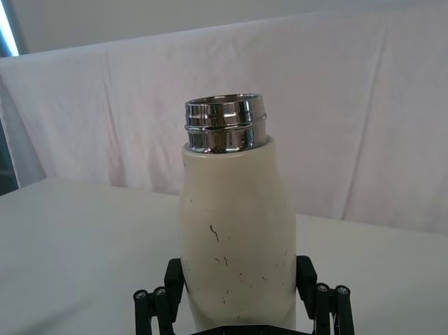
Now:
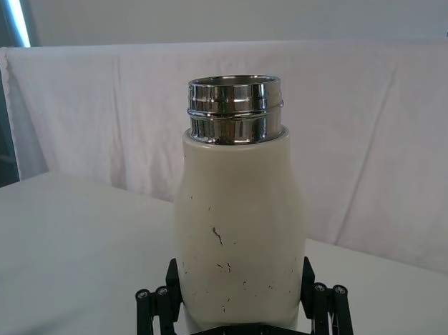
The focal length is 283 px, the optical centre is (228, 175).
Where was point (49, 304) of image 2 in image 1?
[55, 298]
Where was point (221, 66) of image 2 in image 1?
[210, 50]
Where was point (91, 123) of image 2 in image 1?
[85, 124]
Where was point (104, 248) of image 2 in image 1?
[107, 242]
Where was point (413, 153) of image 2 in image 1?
[411, 117]
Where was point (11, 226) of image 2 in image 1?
[12, 229]
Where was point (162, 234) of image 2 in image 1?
[165, 224]
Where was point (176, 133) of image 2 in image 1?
[171, 126]
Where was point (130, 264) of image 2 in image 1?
[135, 254]
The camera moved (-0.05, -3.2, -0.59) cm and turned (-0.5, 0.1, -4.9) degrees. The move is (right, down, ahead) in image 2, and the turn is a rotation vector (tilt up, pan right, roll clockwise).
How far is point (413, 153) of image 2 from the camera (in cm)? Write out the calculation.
Same point in image 1: (411, 117)
Lens distortion: small
Corrected for the turn = (411, 117) rotated by (0.5, -0.1, 4.9) degrees = (415, 130)
Parallax in y = 130 - 153 = -23 px
Pixels from centre = 130 - 175 = -45 px
Depth = (focal length * move down - pixels from centre * move ahead) / parallax = (283 * (-3.2) - (-45) * (-0.59)) / (-23) = (-905.6 - 26.55) / (-23) = -932.15 / (-23) = 40.5 cm
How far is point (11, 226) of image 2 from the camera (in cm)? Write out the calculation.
Same point in image 1: (12, 229)
Lens distortion: small
Corrected for the turn = (12, 229) rotated by (0.5, -0.1, 4.9) degrees = (8, 208)
Parallax in y = 208 - 226 = -18 px
Pixels from centre = 208 - 175 = 33 px
Depth = (focal length * move down - pixels from centre * move ahead) / parallax = (283 * (-3.2) - 33 * (-0.59)) / (-18) = (-905.6 - (-19.47)) / (-18) = -886.13 / (-18) = 49.2 cm
